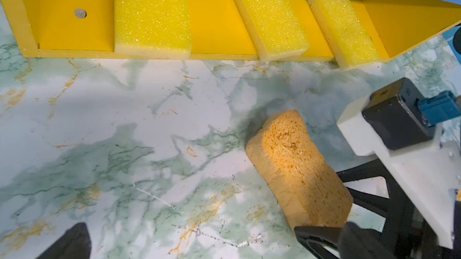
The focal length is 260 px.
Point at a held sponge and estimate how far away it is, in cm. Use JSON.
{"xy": [294, 165], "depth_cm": 24.1}
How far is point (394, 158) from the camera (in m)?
0.162
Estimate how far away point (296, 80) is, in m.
0.334
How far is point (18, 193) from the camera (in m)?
0.177
